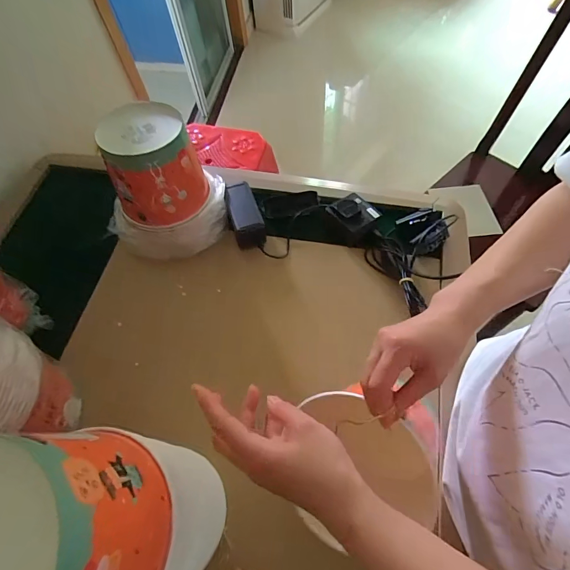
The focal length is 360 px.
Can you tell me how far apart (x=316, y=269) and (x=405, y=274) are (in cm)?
15.2

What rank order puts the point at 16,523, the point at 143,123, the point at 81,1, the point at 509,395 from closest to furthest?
the point at 16,523, the point at 509,395, the point at 143,123, the point at 81,1

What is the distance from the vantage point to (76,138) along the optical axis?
1.326 m

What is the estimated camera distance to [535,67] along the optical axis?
101.8 centimetres

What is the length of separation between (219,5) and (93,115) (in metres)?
1.553

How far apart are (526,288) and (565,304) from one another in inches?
3.01

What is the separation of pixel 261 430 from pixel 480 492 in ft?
0.770

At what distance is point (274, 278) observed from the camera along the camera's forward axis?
655 millimetres

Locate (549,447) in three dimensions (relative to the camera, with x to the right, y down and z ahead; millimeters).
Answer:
(197, 121, 271)

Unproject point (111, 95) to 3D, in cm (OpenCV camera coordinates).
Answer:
(-59.7, -65.2, 125.4)

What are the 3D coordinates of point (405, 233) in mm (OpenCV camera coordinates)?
(215, -91, 650)

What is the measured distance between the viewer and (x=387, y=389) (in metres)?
0.316

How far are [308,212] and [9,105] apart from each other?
3.882 ft

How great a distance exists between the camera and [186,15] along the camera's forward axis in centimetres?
191.9

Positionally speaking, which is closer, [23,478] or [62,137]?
[23,478]

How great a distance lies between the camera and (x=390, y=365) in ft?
1.036

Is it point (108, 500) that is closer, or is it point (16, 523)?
point (16, 523)

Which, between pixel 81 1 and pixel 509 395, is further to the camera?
pixel 81 1

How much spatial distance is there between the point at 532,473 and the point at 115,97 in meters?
1.483

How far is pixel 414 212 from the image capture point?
669mm

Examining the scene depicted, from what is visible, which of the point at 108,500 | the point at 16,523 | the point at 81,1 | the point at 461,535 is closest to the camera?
the point at 16,523

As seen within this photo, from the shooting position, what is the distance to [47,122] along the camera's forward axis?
125.8 cm

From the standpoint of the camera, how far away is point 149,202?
0.586 m
